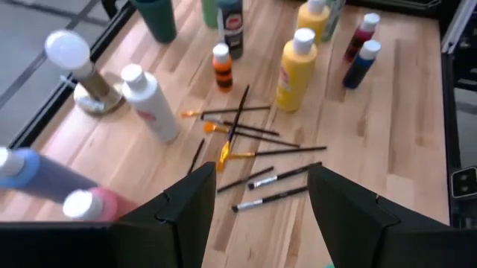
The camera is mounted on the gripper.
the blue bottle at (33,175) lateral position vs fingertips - Left by 26 cm.
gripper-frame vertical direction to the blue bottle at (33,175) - Down.
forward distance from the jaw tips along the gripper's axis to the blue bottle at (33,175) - 15 cm.
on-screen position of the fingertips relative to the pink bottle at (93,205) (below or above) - Above.
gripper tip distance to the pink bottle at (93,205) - 21 cm.
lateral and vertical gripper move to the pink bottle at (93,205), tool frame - Left by 16 cm / down by 9 cm.
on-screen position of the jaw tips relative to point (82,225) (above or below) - Above.
